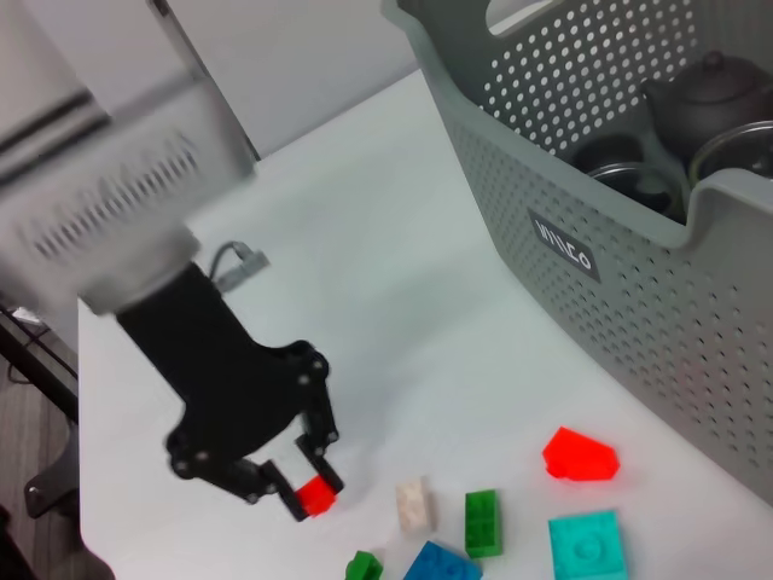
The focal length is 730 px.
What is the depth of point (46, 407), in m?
2.056
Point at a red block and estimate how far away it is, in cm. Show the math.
Position in the image: (319, 493)
Endpoints: (303, 507), (330, 486)
Size in pixels = sqrt((330 - 303)**2 + (507 - 486)**2) = 34 px
Real size ~ 1.8 cm
Depth = focal length * real size / size in pixels = 730 * 1.8 / 34 = 38.6 cm
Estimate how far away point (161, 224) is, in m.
0.279
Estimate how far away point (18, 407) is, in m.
2.120
